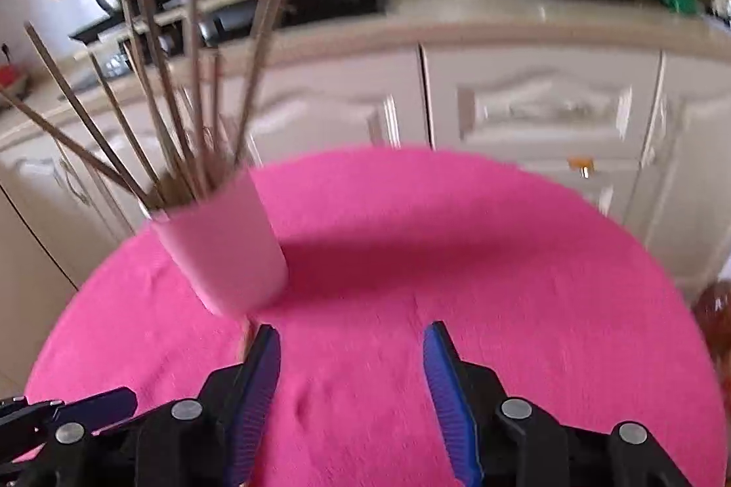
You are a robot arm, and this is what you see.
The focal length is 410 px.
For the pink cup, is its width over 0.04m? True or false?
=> True
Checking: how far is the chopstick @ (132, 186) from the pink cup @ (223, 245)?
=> It comes to 0.077m.
